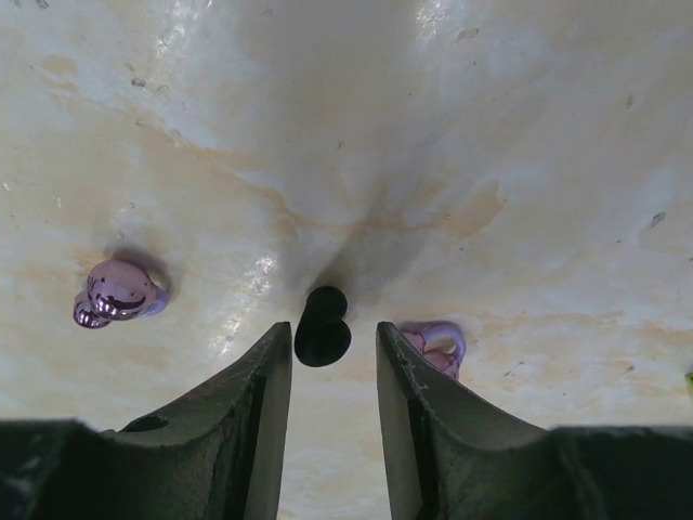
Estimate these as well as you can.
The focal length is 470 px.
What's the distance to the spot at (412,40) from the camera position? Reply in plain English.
Measured from the camera, the spot at (412,40) is 10.1 centimetres away.

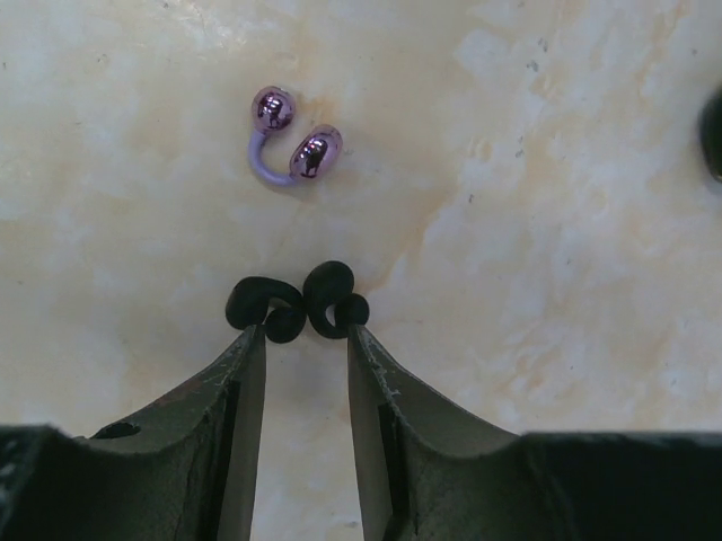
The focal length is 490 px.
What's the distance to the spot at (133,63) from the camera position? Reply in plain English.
Measured from the camera, the spot at (133,63) is 13.1 centimetres away.

